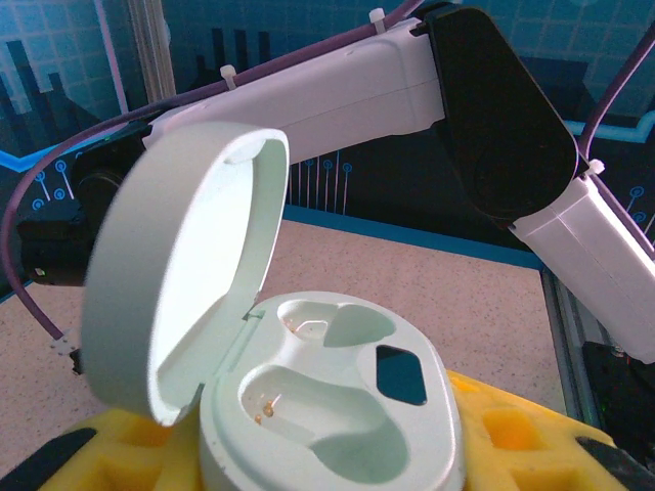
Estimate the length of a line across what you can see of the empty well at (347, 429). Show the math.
True span ≈ 2.5 cm
Edge pixels: (257, 376), (405, 464)
Apparent span = √((405 - 257)² + (464 - 376)²) = 172 px
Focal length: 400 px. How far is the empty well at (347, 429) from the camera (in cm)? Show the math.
Depth = focal length × true span / apparent span = 400 × 2.5 / 172 = 5.8 cm
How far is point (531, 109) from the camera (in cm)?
20.7
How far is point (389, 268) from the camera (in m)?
0.615
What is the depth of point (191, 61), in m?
0.698
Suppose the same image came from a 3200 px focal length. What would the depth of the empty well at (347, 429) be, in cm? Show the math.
Depth = focal length × true span / apparent span = 3200 × 2.5 / 172 = 46.5 cm
